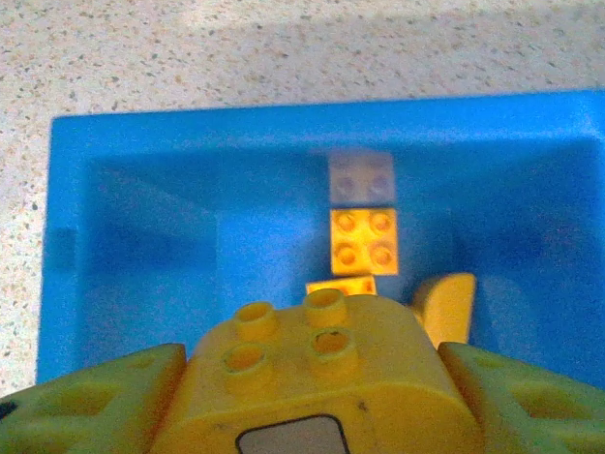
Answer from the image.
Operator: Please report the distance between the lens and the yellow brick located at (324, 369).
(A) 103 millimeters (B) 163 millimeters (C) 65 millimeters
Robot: C
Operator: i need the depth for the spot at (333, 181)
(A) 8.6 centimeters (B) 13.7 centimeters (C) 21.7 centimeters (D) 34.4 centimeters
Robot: B
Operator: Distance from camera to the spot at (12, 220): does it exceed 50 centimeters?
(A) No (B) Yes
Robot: A
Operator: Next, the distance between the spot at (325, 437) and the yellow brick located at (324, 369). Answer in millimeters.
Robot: 11 millimeters
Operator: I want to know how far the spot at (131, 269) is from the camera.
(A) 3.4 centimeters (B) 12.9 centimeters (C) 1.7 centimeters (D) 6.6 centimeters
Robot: B
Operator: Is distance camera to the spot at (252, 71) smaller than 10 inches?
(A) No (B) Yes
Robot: B
